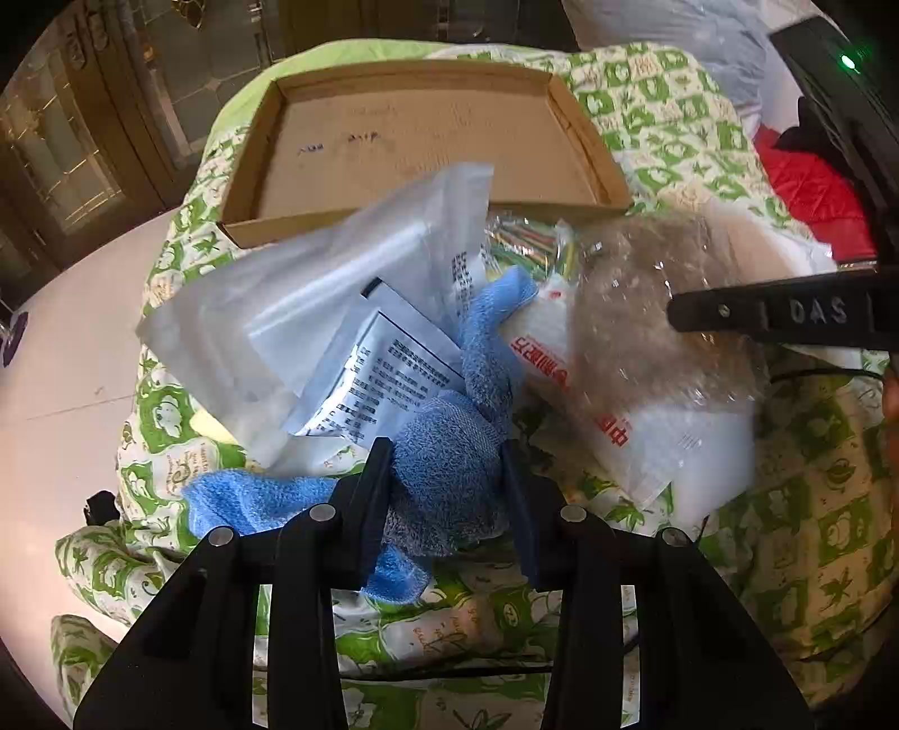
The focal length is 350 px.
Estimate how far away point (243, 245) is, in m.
0.204
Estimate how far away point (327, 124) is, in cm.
24.9
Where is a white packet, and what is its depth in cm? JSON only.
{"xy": [385, 361], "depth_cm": 12.1}
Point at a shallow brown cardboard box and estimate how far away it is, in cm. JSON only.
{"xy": [335, 138], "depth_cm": 24.5}
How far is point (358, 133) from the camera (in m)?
0.248
